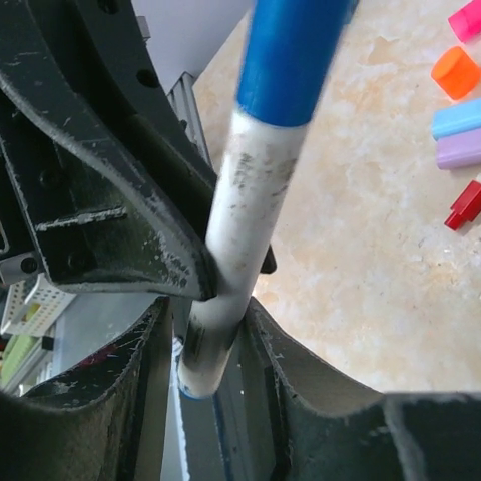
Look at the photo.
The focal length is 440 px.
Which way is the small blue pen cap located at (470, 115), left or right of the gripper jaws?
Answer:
Confirmed: right.
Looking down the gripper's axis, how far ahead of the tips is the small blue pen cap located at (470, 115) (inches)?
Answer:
I'd say 6.8in.
